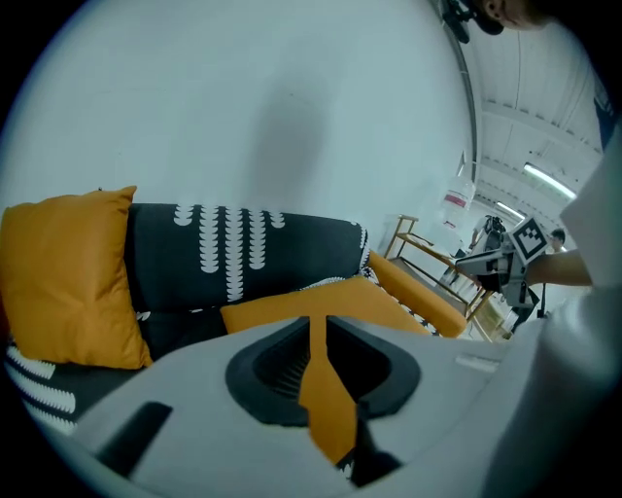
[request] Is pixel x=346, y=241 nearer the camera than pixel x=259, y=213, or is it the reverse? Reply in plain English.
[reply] Pixel x=259, y=213 is the nearer one.
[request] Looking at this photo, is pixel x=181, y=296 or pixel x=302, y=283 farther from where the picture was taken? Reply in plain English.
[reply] The more distant is pixel x=302, y=283.
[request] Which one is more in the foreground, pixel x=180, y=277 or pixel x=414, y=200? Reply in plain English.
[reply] That would be pixel x=180, y=277.
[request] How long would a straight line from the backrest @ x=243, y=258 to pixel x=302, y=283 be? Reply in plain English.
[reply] My estimate is 0.243 m.
